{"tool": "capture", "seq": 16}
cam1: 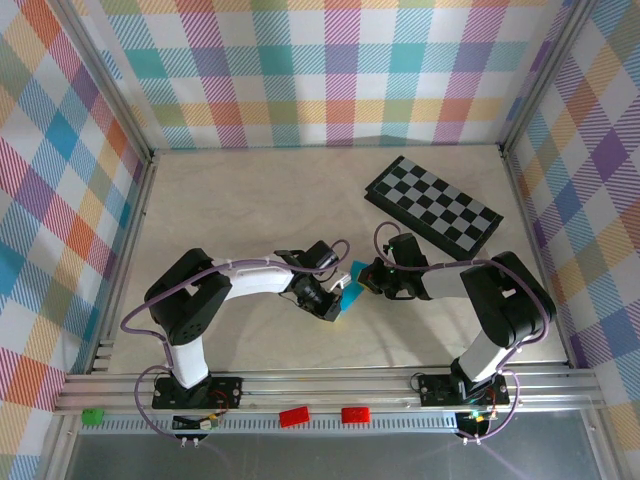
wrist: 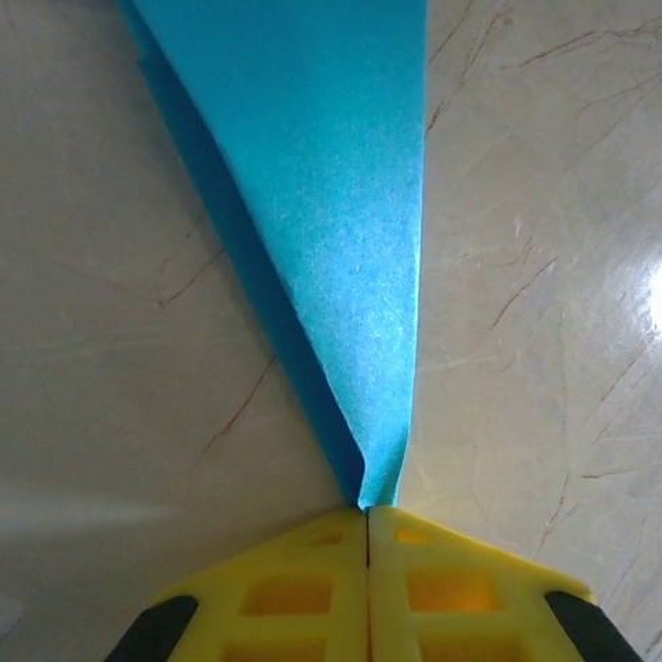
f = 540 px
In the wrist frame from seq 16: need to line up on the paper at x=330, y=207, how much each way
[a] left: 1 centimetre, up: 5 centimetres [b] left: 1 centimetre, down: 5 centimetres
[a]
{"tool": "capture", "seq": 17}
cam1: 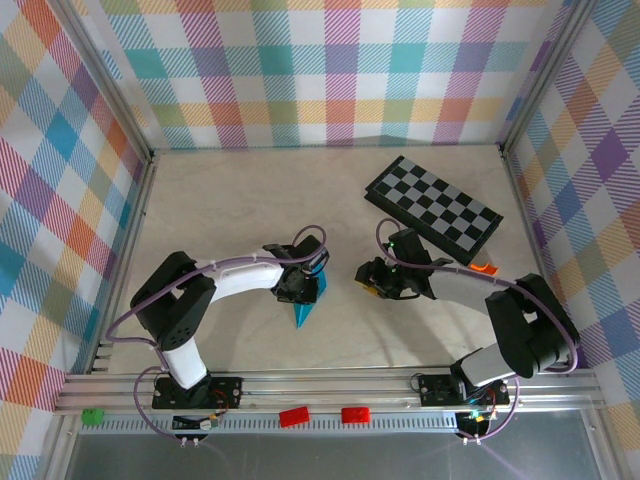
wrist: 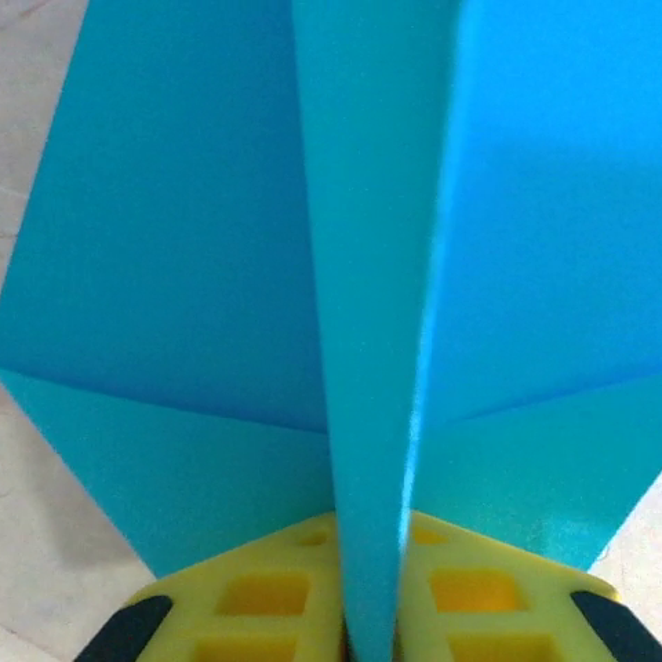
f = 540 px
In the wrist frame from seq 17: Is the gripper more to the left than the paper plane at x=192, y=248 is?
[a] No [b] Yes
[a]
